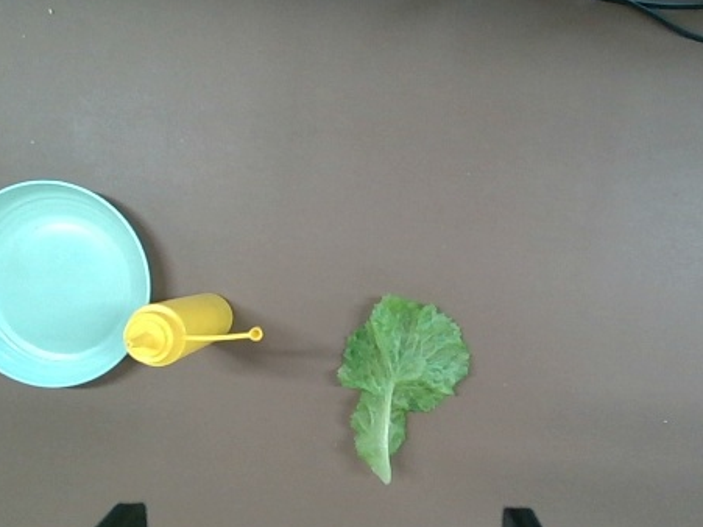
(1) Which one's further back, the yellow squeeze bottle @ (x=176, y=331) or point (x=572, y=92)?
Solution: Point (x=572, y=92).
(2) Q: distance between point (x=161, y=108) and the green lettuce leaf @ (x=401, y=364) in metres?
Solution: Best guess: 0.34 m.
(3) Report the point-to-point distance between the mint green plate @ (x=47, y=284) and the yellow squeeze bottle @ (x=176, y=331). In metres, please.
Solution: Around 0.22 m.
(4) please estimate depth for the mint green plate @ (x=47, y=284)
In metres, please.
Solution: That's 0.60 m.
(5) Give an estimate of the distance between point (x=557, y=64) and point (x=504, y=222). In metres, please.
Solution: Roughly 0.16 m.
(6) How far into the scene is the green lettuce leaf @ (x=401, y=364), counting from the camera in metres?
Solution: 0.57 m, roughly.
